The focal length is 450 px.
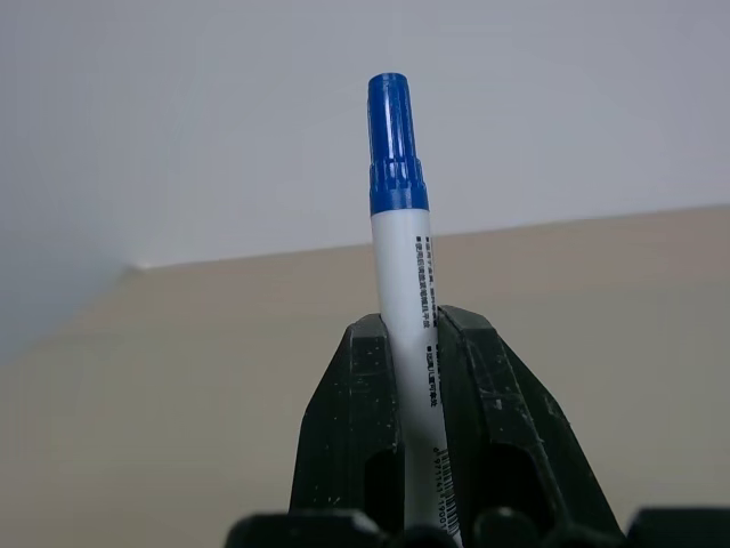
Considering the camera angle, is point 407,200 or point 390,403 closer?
point 390,403

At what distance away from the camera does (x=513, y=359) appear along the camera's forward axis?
2.84 inches

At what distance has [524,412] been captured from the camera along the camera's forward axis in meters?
0.06

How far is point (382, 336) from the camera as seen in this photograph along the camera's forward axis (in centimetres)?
7.9

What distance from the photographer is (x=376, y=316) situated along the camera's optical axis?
0.312 feet

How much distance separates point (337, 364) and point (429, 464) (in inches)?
1.25

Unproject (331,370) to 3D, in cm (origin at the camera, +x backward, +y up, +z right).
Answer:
(-7.3, -1.5, -0.5)

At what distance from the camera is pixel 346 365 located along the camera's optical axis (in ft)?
0.24

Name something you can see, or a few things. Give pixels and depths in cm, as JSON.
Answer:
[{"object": "blue cap", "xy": [397, 171], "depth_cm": 9.3}]

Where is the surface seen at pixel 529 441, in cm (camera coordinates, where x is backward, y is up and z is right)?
(-6.0, -2.2, 2.2)

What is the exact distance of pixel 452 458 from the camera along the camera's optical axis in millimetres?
77

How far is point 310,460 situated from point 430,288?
0.04 m

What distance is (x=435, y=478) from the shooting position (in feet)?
0.29

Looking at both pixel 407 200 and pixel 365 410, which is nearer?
pixel 365 410

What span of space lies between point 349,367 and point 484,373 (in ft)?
0.07

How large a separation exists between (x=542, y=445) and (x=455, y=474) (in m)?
0.02

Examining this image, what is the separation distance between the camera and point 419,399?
89mm
